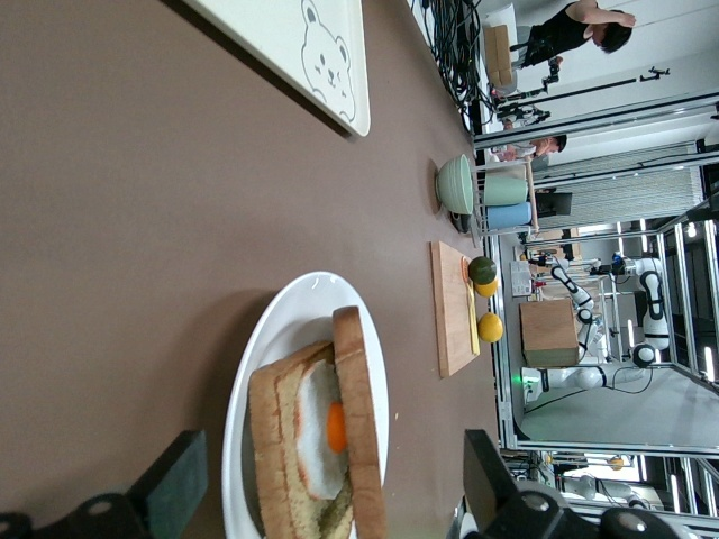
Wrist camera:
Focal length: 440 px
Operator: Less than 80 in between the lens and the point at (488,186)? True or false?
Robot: true
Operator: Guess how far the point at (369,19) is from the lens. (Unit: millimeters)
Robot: 580 mm
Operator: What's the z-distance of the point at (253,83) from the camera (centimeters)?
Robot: 31.9 cm
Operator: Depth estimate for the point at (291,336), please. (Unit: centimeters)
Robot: 31.3 cm
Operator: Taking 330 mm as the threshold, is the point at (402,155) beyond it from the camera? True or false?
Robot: true
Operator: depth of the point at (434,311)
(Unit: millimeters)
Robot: 761 mm
